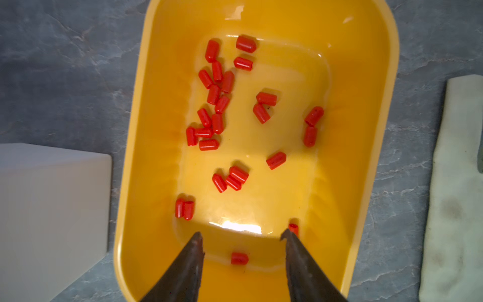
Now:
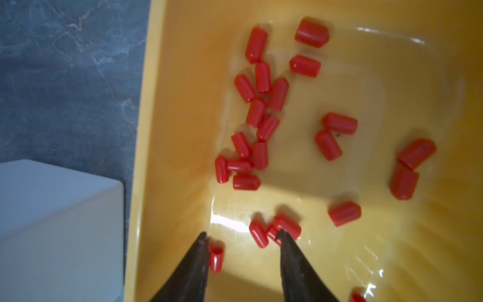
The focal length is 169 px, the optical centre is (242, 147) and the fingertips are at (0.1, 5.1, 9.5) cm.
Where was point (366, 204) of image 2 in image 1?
[289, 153]
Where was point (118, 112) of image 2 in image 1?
[110, 100]
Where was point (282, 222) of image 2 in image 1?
[234, 170]
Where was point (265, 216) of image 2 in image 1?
[224, 170]
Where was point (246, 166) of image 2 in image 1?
[208, 132]
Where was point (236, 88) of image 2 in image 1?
[200, 79]
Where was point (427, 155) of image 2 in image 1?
[319, 116]
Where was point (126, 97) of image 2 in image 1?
[118, 89]
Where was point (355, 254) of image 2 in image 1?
[287, 190]
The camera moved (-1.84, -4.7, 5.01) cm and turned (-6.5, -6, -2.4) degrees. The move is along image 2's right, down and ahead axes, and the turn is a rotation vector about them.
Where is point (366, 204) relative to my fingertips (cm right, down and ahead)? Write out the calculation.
In image 1: (289, 153)
Lens distortion: small
With the camera's turn undone = (289, 153) rotated by (6.5, 6, 2.4) degrees = (309, 136)
Shift in y = 136 - 204 = -68 px
Pixels from centre = 136 - 147 = -11 px
Depth = (focal length × move down - pixels from centre × move ahead) / shift = (169 × (-4.7) - (-11) × 5.01) / (-68) = (-794.3 - (-55.11)) / (-68) = -739.19 / (-68) = 10.9 cm
Right of the camera ≈ 7.9 cm
Down from the camera ≈ 3.5 cm
Offset = (right, down, depth) - fingertips = (7.9, 3.5, 10.9) - (0.1, 5.1, 9.5) = (7.8, -1.6, 1.4) cm
Between the fingers? no
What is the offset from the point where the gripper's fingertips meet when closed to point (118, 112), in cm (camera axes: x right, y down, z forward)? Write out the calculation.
In image 1: (110, 100)
Lens distortion: small
With the camera's turn undone = (110, 100) rotated by (6.5, 6, 2.4) degrees = (134, 78)
Shift in y = 78 - 112 = -34 px
Pixels from centre = 78 - 147 = -69 px
Depth = (focal length × move down - pixels from centre × move ahead) / shift = (169 × (-4.7) - (-69) × 5.01) / (-34) = (-794.3 - (-345.69)) / (-34) = -448.61 / (-34) = 13.2 cm
Right of the camera ≈ -9.7 cm
Down from the camera ≈ -2.5 cm
Offset = (right, down, depth) - fingertips = (-9.7, -2.5, 13.2) - (0.1, 5.1, 9.5) = (-9.8, -7.6, 3.7) cm
Between the fingers? no
